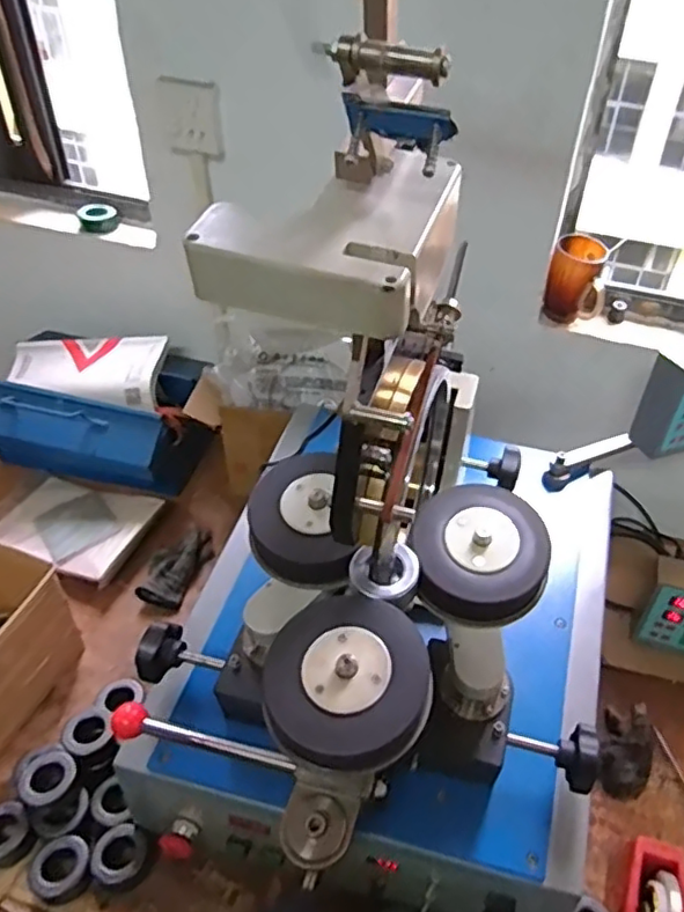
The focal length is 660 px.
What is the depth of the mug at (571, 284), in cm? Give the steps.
Edge pixels: (588, 234), (550, 320)
True size ≈ 14.8 cm
Size in the image = sqrt((588 - 550)^2 + (320 - 234)^2) = 94 px
Depth = focal length * true size / size in the image = 660 * 14.8 / 94 = 103.9 cm
